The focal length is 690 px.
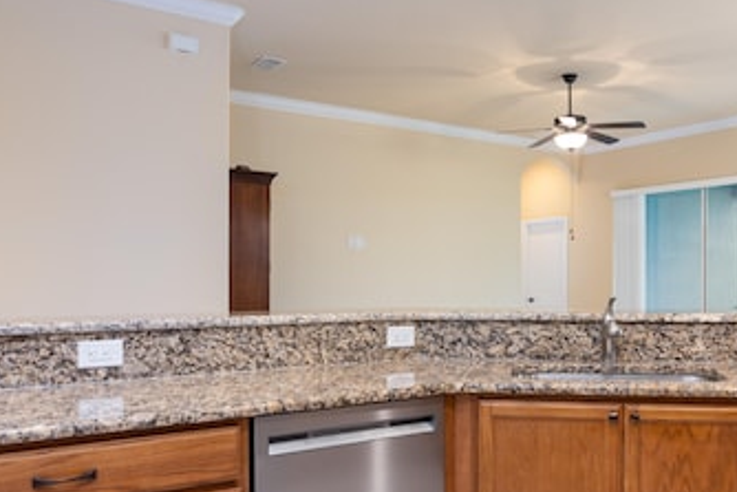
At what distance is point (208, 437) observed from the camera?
1704mm

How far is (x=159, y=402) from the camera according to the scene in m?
1.79

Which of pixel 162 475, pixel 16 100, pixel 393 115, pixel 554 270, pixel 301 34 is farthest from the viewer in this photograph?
pixel 554 270

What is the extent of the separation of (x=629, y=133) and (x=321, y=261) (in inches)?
141

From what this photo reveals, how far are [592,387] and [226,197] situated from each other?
2.66 metres

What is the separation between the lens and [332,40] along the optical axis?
183 inches

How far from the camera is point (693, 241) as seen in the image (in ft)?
22.6

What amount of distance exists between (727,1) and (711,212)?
350 cm

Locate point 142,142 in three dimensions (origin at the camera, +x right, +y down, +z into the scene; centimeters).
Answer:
(-118, -54, 389)

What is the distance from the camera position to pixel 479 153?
7224mm

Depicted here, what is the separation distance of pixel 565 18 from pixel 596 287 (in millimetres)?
4276

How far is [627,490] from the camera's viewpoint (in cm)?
191

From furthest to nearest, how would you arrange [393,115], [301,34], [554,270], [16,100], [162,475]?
[554,270]
[393,115]
[301,34]
[16,100]
[162,475]

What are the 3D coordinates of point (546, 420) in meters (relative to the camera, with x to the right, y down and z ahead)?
(0.53, 0.52, 1.98)

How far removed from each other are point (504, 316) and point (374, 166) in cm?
423

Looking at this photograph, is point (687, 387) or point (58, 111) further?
point (58, 111)

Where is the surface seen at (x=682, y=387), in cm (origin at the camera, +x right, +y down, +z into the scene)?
(90, 41, 188)

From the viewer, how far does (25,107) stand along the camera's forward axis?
3640 mm

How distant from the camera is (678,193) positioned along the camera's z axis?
7038mm

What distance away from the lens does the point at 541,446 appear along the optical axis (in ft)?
6.52

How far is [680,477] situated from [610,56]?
356cm

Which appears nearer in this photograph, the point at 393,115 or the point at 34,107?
the point at 34,107

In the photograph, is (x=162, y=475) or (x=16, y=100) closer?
(x=162, y=475)
